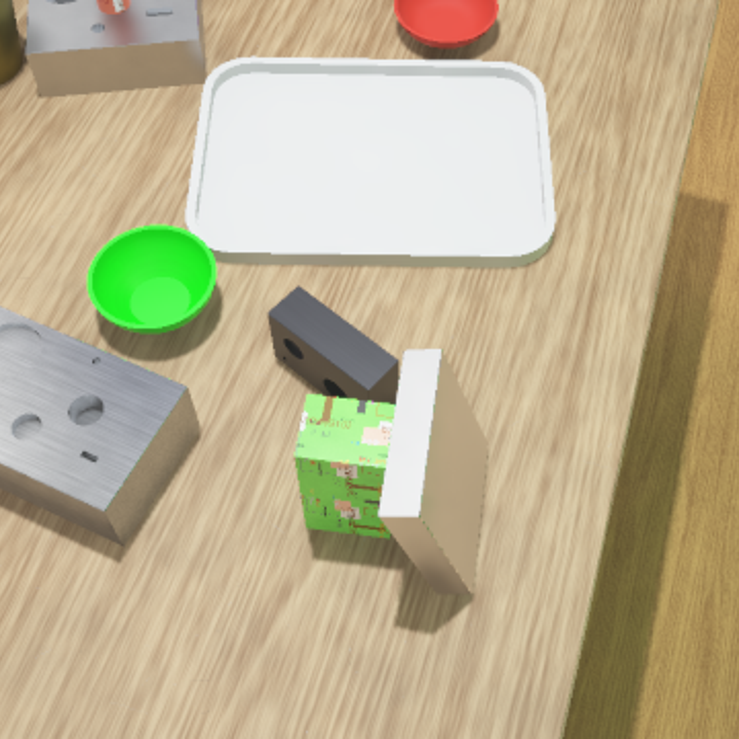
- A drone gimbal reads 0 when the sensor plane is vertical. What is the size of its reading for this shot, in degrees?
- approximately 59 degrees
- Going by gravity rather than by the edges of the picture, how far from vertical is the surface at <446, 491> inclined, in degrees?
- approximately 18 degrees
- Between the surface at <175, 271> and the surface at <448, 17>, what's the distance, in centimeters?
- approximately 36 cm
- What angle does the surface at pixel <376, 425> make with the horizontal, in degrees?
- approximately 0 degrees
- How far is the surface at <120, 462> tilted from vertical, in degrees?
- approximately 89 degrees
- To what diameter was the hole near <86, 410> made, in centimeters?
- approximately 2 cm
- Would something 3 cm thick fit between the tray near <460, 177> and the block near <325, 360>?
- yes
